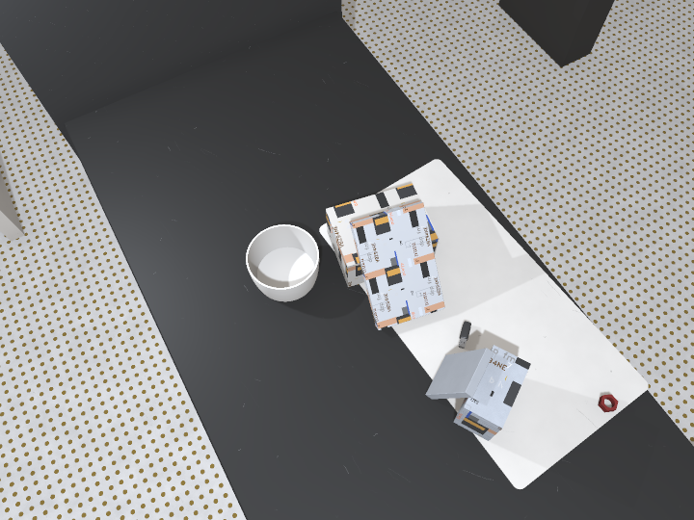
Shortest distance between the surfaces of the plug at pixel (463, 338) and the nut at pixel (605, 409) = 6.9 inches
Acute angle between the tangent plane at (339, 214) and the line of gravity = 90 deg
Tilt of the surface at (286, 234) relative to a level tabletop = 86 deg
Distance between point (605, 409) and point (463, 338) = 7.5 inches
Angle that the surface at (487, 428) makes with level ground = 90 deg
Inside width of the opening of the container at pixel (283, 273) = 3.6 inches
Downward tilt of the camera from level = 63 deg
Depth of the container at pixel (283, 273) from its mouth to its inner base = 2.0 inches
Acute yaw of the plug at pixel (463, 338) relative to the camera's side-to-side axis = 72 deg
